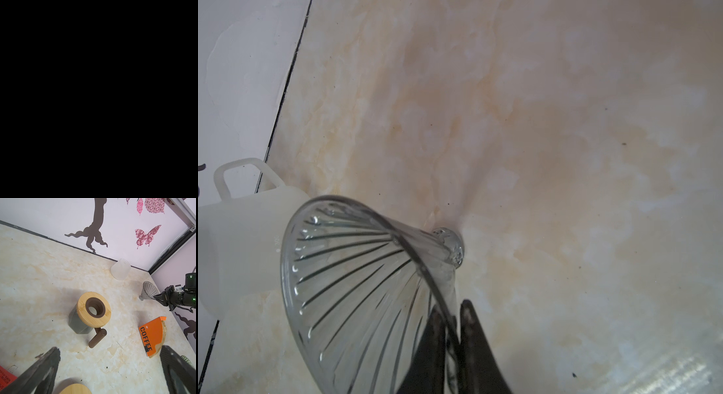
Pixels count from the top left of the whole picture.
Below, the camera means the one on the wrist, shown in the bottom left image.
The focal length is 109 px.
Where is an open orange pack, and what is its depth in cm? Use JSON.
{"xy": [152, 333], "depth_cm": 43.9}
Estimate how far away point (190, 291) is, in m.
0.439
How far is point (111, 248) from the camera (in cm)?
71.6
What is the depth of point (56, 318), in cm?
33.7
